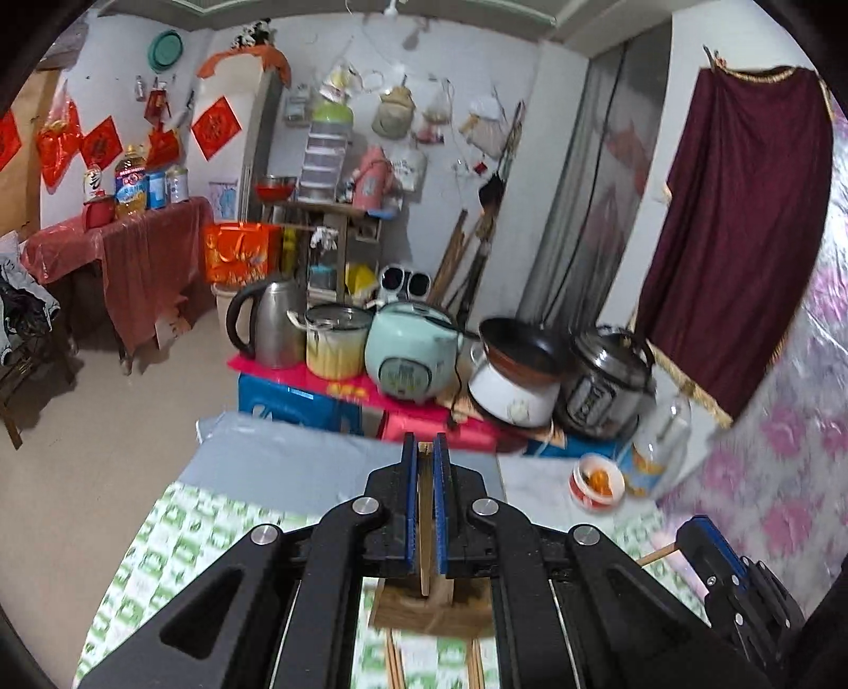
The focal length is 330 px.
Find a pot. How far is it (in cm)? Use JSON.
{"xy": [337, 340], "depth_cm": 71.8}
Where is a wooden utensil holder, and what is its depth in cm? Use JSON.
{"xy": [431, 609], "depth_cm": 25.6}
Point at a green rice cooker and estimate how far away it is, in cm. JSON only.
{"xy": [411, 358], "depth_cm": 67.7}
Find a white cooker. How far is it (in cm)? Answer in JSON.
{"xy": [512, 399], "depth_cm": 69.7}
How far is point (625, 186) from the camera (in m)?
1.67
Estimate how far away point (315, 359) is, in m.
0.76
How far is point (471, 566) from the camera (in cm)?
6.6
